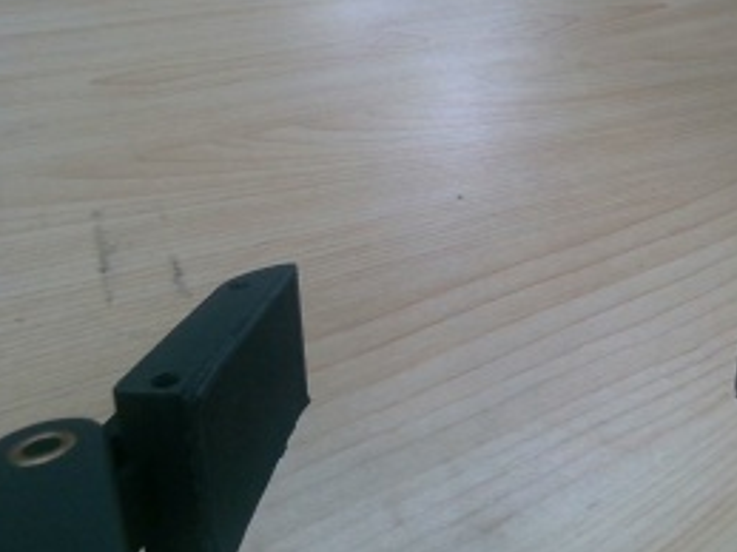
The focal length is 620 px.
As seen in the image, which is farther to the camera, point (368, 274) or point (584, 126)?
point (584, 126)

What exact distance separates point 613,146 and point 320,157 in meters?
0.131

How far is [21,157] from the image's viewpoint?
24.3 centimetres

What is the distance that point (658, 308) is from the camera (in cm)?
20.8

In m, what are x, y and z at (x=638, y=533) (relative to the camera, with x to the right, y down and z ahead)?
(0.073, 0.070, 0.159)

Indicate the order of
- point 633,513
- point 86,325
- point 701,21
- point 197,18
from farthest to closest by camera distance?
point 701,21
point 197,18
point 86,325
point 633,513

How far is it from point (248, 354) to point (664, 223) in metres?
0.208

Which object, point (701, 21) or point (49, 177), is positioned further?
point (701, 21)

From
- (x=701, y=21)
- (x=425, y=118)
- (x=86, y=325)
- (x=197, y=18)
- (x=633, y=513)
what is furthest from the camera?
(x=701, y=21)

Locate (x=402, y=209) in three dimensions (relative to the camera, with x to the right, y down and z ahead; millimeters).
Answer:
(14, -25, 234)

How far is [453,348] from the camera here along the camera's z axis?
19.6 cm

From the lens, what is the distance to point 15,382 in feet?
0.607

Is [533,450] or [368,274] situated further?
[368,274]

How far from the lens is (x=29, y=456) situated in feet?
0.223

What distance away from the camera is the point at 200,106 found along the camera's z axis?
0.267 meters

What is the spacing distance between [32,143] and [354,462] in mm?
174

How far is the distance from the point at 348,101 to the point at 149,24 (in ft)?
0.356

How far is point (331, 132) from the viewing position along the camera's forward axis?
26.1 centimetres

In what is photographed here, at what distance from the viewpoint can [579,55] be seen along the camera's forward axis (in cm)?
31.5

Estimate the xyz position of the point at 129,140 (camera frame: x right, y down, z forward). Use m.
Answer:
(-0.091, -0.052, 0.251)

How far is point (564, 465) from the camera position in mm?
171

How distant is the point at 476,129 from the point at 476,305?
0.097 metres

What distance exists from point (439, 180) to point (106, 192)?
0.122 metres
